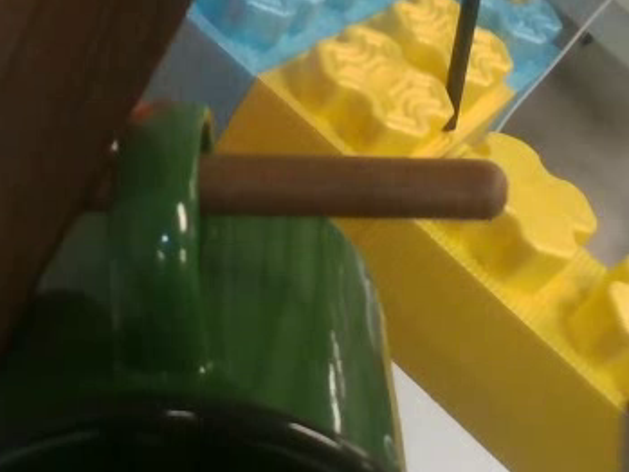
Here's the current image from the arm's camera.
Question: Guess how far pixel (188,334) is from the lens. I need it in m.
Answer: About 0.156m from the camera.

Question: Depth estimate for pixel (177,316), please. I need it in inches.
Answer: Roughly 6.0in.

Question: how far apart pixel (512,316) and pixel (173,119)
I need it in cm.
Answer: My estimate is 71.5cm.

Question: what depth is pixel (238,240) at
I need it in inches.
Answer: Somewhere near 7.2in.

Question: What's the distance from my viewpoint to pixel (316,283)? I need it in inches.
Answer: 7.4in from the camera.

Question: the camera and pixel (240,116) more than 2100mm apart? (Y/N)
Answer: N

